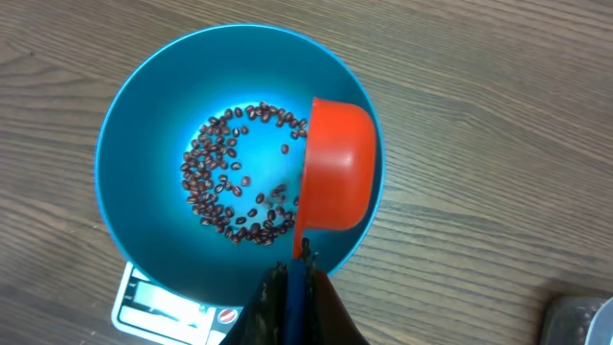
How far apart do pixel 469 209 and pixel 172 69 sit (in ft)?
0.885

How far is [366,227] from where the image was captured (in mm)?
174

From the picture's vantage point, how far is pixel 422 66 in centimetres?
30.2

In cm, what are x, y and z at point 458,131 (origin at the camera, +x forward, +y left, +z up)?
(29.3, -14.6, 3.7)

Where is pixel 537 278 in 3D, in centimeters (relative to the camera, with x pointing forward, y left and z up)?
(27.5, -20.9, -9.6)

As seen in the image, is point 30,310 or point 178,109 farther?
point 30,310

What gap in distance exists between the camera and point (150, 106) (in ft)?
0.675

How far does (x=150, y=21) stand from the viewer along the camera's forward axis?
301 mm

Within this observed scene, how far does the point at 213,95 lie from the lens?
23.8 centimetres

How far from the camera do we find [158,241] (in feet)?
0.650

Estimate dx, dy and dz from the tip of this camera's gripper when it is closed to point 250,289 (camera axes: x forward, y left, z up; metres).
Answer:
(0.094, 0.032, -0.037)

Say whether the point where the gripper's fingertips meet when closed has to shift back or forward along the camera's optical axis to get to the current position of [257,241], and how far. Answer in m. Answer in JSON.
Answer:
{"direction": "forward", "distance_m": 0.135}

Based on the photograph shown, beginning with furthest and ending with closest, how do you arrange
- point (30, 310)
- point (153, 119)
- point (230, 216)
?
point (30, 310) → point (230, 216) → point (153, 119)

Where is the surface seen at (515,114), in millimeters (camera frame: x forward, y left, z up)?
(297, -204, 55)

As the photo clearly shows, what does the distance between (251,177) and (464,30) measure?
0.846 feet

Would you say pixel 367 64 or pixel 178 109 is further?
pixel 367 64

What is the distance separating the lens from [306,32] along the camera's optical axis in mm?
304

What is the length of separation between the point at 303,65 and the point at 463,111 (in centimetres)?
17.6

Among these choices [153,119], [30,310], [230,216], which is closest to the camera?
[153,119]

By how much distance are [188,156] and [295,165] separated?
8.2cm

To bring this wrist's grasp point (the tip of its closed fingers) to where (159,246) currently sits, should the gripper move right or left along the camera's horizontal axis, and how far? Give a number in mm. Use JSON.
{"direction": "left", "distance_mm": 91}

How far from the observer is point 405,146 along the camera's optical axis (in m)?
0.289

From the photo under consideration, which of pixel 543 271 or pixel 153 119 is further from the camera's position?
pixel 543 271

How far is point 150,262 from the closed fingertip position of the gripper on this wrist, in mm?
122

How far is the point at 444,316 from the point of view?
26.8 centimetres

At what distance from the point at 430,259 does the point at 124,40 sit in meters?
0.351

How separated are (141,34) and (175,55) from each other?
14.2 centimetres
